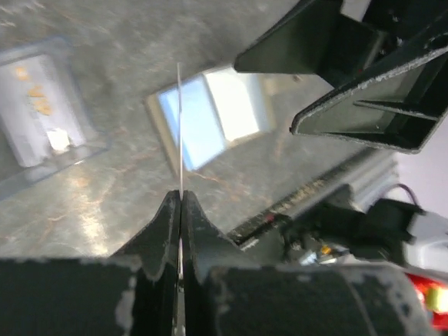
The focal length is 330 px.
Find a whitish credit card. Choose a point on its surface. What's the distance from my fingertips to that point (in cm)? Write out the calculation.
Where the fingertips would meet: at (181, 197), depth ~ 14.9 cm
Whitish credit card: at (25, 89), depth ~ 28.5 cm
Ahead = object depth - fingertip depth = 28.5 - 14.9 = 13.6 cm
Right of the fingertips ~ -13.6 cm
Down from the fingertips ~ -7.6 cm
Distance = sqrt(ahead**2 + right**2 + down**2) = sqrt(13.6**2 + (-13.6)**2 + (-7.6)**2) = 20.7 cm
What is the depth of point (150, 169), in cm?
37.0
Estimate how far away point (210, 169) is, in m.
0.422
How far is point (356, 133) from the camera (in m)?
0.198
